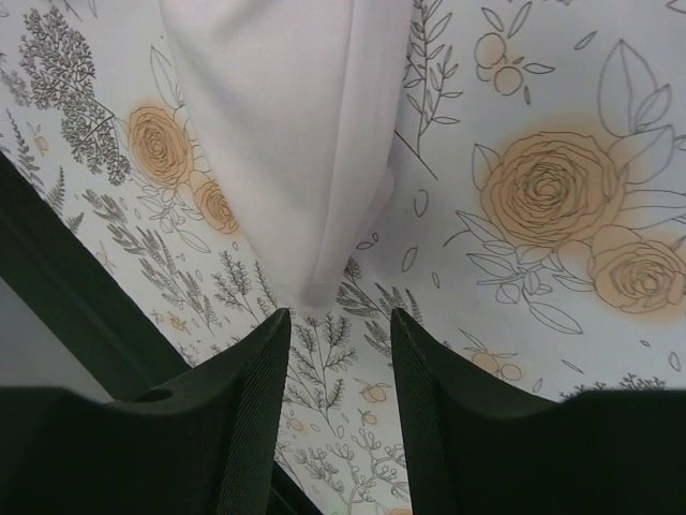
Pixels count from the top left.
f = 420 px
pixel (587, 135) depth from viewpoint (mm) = 126
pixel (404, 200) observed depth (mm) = 160
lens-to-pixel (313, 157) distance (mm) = 129
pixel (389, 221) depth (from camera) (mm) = 167
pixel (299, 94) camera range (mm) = 120
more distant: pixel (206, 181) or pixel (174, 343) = pixel (174, 343)
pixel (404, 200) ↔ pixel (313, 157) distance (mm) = 46
